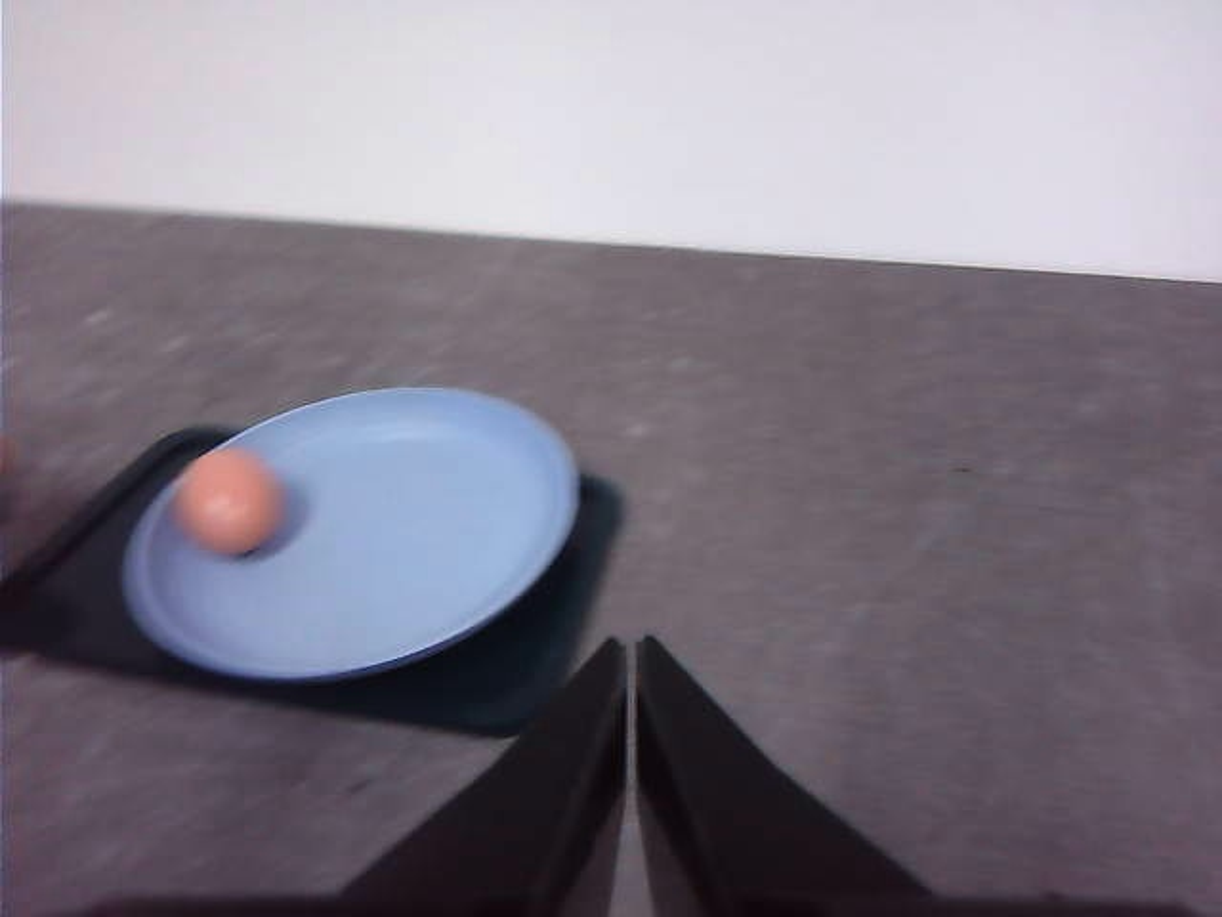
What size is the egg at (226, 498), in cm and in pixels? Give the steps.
Physical span ≈ 5.1 cm
Opposite edges: (191, 463), (267, 539)
Span in pixels = √((267 − 191)² + (539 − 463)²) = 107 px
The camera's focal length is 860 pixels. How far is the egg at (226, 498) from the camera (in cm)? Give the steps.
Depth = focal length × physical span ÷ span in pixels = 860 × 5.1 ÷ 107 = 41.0 cm
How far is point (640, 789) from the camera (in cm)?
10.6
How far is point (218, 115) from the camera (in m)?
0.733
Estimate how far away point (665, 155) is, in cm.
69.8
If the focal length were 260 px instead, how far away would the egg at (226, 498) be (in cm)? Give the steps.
Depth = focal length × physical span ÷ span in pixels = 260 × 5.1 ÷ 107 = 12.4 cm
